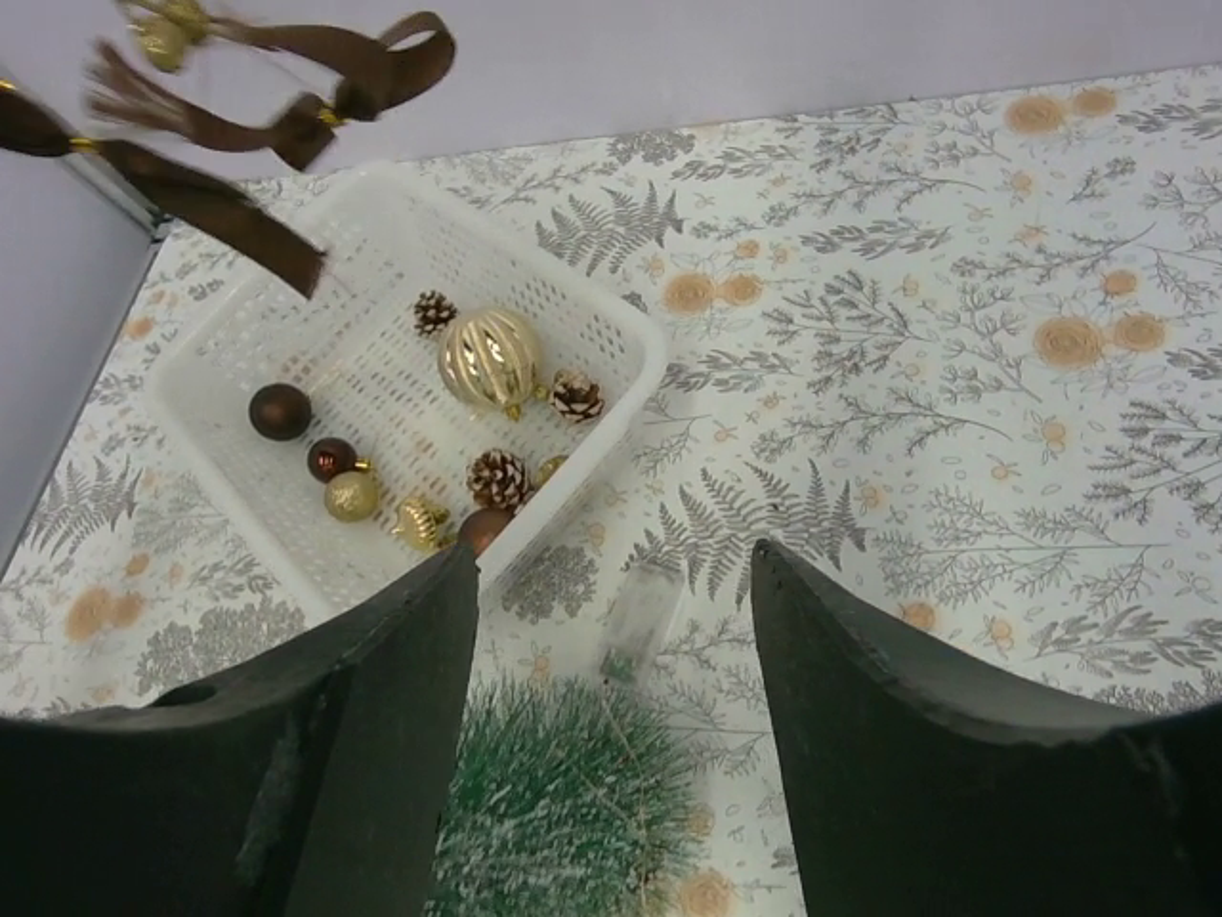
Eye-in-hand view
For a vector drawn from the scaly pine cone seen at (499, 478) to the smooth brown ball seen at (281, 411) in image coordinates, does its horizontal component point left or right? Left
To give the scaly pine cone more sideways clearance from the smooth brown ball, which way should the scaly pine cone be slid in the image, right or left? Right
